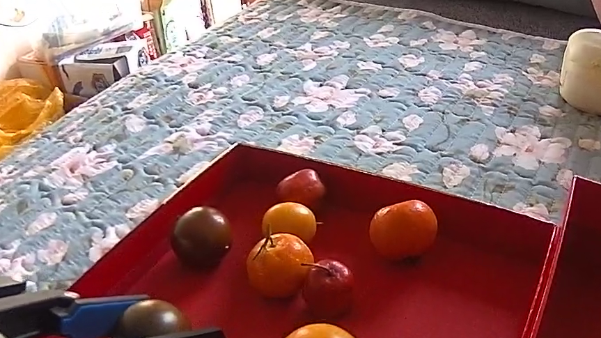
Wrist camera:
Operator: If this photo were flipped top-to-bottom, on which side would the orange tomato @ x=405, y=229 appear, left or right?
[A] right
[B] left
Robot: A
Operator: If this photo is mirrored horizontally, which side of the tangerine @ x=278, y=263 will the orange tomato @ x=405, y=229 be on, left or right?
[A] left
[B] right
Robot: A
